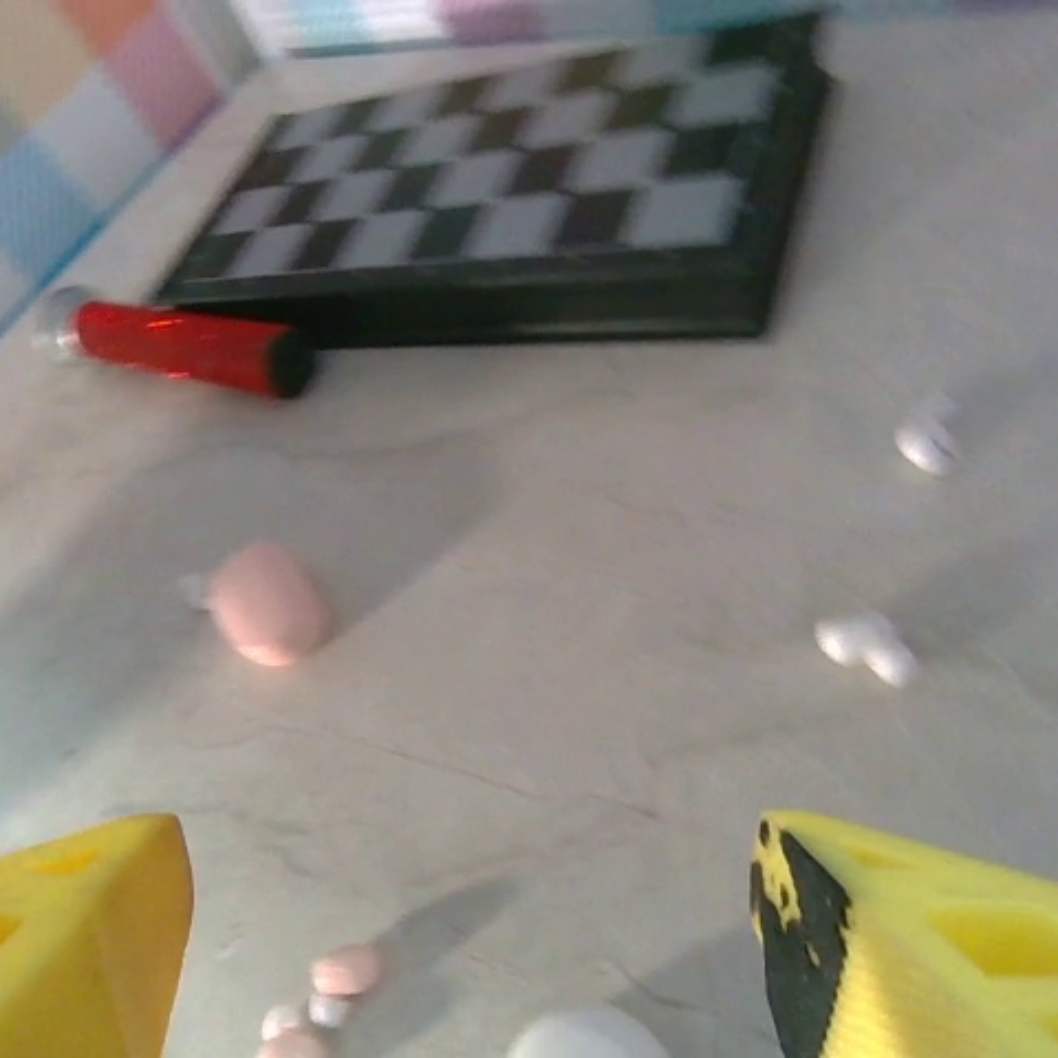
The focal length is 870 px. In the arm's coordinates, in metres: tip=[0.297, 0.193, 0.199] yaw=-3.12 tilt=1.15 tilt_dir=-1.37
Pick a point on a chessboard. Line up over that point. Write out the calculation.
Chessboard: at (605, 192)
Going straight down, the gripper lands: below the image
Gap right in the image: about 0.016 m
Gap up in the image: about 0.338 m
Image right, in the arm's axes = (cos(yaw), sin(yaw)) = (cos(-3.12), sin(-3.12)) = (-1.000, -0.022)
Image up, in the arm's axes = (-sin(yaw), cos(yaw)) = (0.022, -1.000)
Move = gap right * image right + gap up * image up = 0.016 * (-1.000, -0.022) + 0.338 * (0.022, -1.000) = (-0.009, -0.338) m
Goal = tip + move = (0.297, 0.193) + (-0.009, -0.338) = (0.288, -0.145) m
Length of the move = sqrt((-0.009)^2 + (-0.338)^2) = 0.338 m
Lined up already (within 0.02 m)? 0.338 >= 0.02, so no
